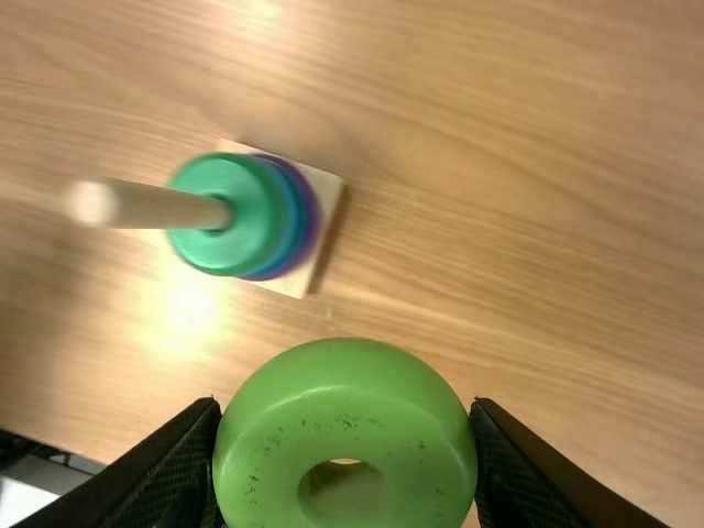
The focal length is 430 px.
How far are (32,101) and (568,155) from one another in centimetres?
37.1

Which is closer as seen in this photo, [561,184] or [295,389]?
[295,389]

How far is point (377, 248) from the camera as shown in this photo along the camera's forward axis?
293mm

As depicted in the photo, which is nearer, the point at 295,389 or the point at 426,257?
the point at 295,389

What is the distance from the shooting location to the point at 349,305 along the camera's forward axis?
29.8 cm

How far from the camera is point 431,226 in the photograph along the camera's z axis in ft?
0.947

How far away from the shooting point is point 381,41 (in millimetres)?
279

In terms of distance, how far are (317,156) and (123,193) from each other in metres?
0.184

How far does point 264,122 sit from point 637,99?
0.243m

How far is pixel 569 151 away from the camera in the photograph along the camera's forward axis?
0.909 feet

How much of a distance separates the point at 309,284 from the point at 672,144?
10.01 inches

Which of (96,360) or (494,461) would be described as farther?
(96,360)

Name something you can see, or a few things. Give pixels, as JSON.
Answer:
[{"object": "light green ring", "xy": [343, 386]}]

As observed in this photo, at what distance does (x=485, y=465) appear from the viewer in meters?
0.082

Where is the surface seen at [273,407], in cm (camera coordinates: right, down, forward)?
(-1.3, 2.5, 7.5)

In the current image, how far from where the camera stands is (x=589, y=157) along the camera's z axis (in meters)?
0.277

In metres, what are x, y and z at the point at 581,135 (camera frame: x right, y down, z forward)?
(0.154, -0.085, 0.276)

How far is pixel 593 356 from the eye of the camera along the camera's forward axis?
290 mm
